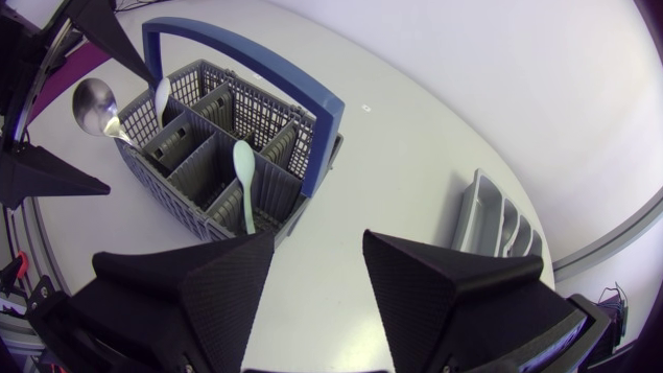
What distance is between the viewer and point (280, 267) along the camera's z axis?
274 mm

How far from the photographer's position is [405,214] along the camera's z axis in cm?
37.2

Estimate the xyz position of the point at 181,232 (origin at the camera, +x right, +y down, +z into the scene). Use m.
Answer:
(-0.187, 0.060, 0.251)

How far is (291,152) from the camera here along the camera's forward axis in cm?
27.8

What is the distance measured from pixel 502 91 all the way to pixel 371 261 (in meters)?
0.665

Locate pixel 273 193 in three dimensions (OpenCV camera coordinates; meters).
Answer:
(-0.059, 0.008, 0.237)

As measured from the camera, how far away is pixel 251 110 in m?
0.268

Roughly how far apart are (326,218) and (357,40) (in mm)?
595

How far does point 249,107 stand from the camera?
265mm

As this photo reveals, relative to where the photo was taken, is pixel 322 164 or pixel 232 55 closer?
pixel 232 55

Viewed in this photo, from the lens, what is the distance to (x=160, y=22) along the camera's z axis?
0.121 m

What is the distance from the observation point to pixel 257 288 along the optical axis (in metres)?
0.098

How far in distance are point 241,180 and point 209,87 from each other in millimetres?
175

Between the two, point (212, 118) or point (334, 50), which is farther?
point (334, 50)

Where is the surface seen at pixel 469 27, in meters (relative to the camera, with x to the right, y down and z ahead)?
(0.365, -0.402, 0.434)

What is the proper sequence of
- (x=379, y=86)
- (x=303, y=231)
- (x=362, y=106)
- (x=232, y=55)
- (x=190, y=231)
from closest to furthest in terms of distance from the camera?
(x=232, y=55) → (x=190, y=231) → (x=303, y=231) → (x=362, y=106) → (x=379, y=86)

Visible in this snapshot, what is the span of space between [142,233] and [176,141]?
0.134 metres

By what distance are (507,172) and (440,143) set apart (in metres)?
0.293

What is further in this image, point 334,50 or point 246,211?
point 334,50

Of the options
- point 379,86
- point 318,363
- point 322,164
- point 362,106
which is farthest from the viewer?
point 379,86

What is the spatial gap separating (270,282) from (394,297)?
8.40 inches

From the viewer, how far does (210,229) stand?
0.554 ft

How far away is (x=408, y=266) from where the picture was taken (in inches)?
2.94
